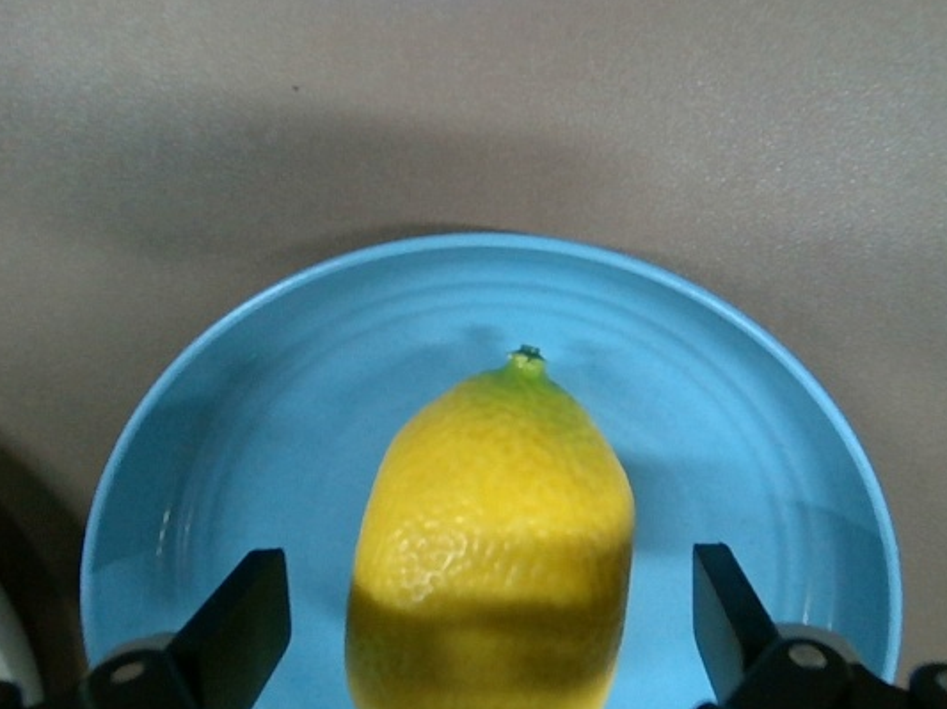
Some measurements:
In this image, how far are the gripper's fingertips from the lemon? -> 45 millimeters
